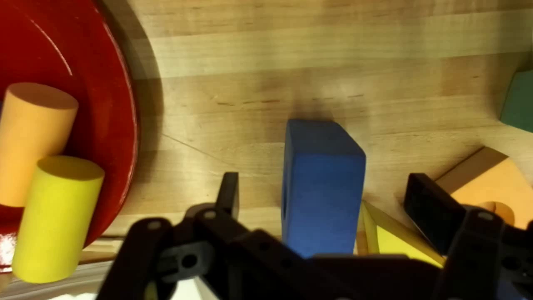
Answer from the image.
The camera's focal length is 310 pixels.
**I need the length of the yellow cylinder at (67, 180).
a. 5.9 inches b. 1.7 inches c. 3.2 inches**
c.

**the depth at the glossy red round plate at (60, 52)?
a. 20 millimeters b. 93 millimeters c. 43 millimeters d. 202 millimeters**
d.

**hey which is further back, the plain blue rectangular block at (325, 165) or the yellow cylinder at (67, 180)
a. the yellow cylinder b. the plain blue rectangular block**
a.

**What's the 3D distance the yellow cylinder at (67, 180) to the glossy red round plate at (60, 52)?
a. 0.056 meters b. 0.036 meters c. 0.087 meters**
c.

